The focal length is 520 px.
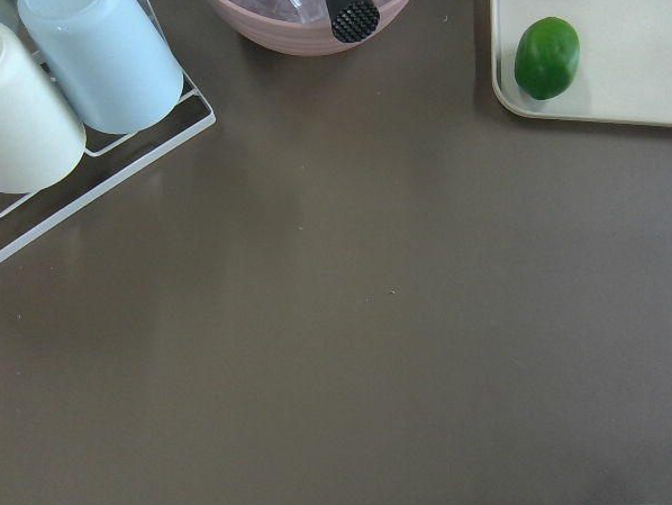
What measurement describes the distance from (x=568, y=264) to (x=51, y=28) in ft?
1.298

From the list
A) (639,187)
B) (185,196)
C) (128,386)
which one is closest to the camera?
(128,386)

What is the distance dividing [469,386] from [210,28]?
36.7 centimetres

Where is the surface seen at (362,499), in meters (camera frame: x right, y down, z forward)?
(0.019, 0.181, 0.383)

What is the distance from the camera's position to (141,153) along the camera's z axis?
422 mm

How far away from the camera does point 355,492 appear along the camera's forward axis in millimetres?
384

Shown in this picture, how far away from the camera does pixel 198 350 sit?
0.397m

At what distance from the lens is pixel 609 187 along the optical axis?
0.445 meters

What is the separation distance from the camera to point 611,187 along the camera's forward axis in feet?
1.461

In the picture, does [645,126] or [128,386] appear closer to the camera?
[128,386]

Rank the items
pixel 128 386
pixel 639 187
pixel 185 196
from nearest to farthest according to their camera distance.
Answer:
1. pixel 128 386
2. pixel 185 196
3. pixel 639 187

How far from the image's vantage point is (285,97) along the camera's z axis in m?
0.443

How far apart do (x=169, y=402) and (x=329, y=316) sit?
0.443 feet

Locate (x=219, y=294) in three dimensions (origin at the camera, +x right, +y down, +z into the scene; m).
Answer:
(-0.090, 0.032, 0.407)

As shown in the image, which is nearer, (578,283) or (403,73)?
(578,283)

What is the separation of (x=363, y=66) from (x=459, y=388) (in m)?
0.280

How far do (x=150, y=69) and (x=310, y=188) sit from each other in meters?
0.156

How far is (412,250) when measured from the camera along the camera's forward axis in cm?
42.3

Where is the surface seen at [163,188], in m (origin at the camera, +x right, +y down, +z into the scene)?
(-0.138, -0.051, 0.421)

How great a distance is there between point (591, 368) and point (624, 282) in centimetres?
7.7

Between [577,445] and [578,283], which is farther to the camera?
[578,283]

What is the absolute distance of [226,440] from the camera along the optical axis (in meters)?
0.385

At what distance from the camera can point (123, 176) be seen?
1.363ft
